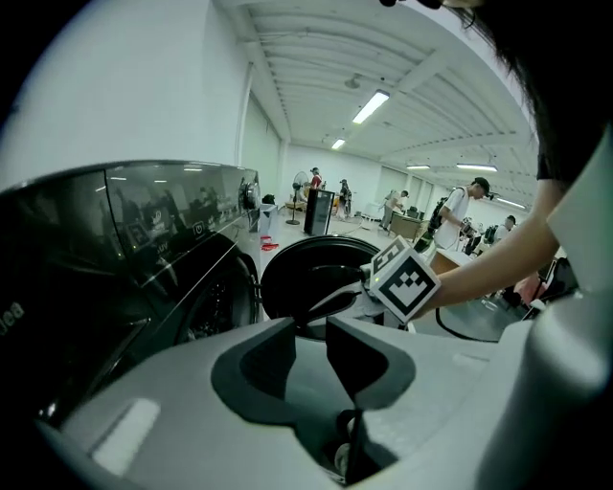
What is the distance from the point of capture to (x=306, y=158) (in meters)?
4.68

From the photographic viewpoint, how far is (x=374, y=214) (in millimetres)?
5208

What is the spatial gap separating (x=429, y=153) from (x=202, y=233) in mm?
5515

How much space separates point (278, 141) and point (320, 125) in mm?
1382

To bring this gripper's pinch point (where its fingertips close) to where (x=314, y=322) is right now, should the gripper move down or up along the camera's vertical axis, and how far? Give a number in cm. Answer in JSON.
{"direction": "down", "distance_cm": 6.1}

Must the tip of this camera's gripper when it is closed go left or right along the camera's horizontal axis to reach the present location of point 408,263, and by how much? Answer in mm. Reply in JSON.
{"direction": "right", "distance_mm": 101}

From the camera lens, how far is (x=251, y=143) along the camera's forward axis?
6.706 ft

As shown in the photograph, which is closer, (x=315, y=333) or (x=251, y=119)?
(x=315, y=333)

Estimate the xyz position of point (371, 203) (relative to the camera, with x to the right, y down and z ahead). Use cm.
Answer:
(240.7, -166.6, 513.0)

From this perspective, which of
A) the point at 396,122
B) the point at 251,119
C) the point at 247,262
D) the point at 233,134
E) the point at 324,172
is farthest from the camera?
the point at 324,172

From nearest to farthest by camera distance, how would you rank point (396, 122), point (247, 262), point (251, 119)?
point (247, 262)
point (251, 119)
point (396, 122)

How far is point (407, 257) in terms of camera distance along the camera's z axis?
0.453 ft

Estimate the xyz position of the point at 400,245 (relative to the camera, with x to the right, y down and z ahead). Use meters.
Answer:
(0.116, -0.002, 0.163)

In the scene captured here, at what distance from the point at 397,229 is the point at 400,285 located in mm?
4672

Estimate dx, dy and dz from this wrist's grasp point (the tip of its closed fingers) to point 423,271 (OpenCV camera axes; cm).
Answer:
(12.0, -2.6, 2.4)

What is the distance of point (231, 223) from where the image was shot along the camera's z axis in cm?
22.2

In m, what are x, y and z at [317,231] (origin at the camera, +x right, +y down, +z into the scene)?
(0.210, -0.346, 3.125)

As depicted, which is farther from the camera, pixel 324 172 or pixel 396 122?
pixel 324 172

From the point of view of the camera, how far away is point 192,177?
0.377 ft

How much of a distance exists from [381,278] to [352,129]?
4.52 meters

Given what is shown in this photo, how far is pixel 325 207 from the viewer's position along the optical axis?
2.95 m

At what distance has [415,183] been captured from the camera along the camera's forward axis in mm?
4928

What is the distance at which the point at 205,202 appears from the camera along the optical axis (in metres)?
0.14

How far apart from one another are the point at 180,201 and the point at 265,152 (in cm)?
363.3

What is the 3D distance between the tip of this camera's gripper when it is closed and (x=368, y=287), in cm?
11.0

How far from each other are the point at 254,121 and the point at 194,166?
9.399ft

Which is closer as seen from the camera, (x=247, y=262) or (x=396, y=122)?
(x=247, y=262)
